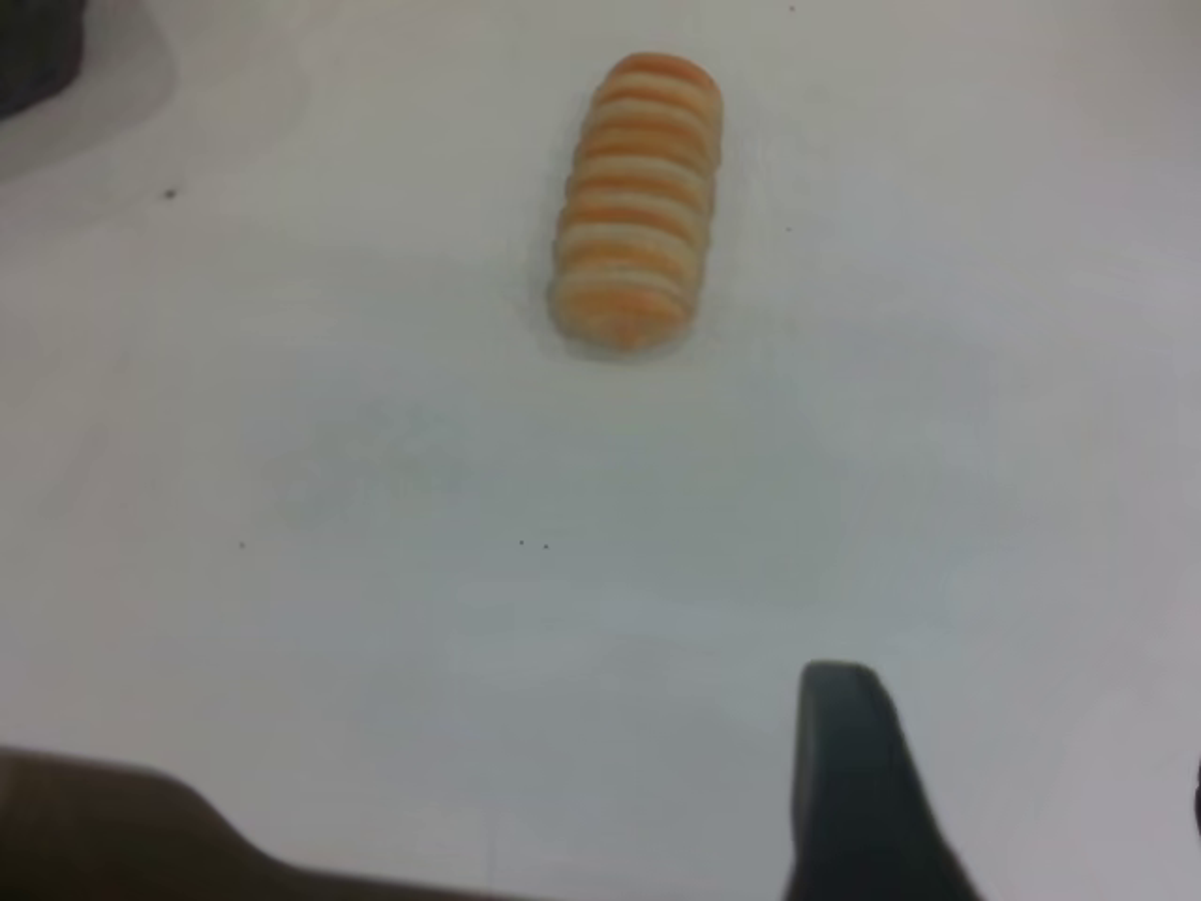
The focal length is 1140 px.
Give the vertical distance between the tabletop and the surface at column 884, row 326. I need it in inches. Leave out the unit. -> 0.0
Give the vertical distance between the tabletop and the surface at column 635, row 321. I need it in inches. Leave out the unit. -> 1.2
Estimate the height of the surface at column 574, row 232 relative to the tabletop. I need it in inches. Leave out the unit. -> 1.4
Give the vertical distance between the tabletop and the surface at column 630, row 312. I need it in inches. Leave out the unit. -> 1.3
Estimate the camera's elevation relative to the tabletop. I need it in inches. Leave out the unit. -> 16.3
